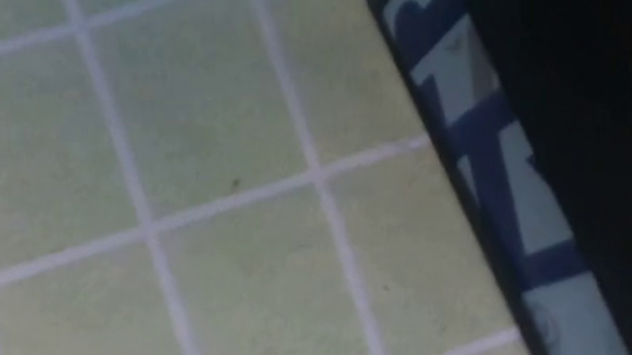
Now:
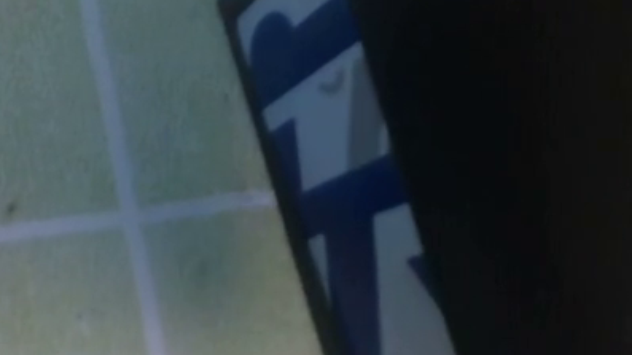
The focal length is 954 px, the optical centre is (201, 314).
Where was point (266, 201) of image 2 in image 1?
[418, 143]
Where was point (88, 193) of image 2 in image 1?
[285, 162]
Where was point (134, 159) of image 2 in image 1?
[314, 132]
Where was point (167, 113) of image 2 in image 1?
[334, 93]
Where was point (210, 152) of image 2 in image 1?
[370, 115]
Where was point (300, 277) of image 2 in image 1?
[450, 198]
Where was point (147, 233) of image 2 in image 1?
[331, 184]
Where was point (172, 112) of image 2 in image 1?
[337, 92]
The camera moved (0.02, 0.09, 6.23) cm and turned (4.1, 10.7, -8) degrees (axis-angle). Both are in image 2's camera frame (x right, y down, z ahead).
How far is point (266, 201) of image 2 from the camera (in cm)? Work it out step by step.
In image 1: (418, 143)
Lens distortion: small
With the camera's turn undone = (418, 143) rotated by (-4.1, -10.7, 8) degrees = (252, 235)
Shift in y = 235 - 201 = 34 px
Pixels from centre = 235 - 314 = -79 px
Depth = (focal length * move down - pixels from centre * move ahead) / shift = (954 * 0.09 - (-79) * 6.23) / 34 = (85.86 - (-492.17)) / 34 = 578.03 / 34 = 17.0 cm
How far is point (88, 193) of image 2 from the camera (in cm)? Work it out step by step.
In image 1: (285, 162)
Lens distortion: small
With the camera's turn undone = (285, 162) rotated by (-4.1, -10.7, 8) degrees = (122, 232)
Shift in y = 232 - 193 = 39 px
Pixels from centre = 232 - 314 = -82 px
Depth = (focal length * move down - pixels from centre * move ahead) / shift = (954 * 0.09 - (-82) * 6.23) / 39 = (85.86 - (-510.86)) / 39 = 596.72 / 39 = 15.3 cm
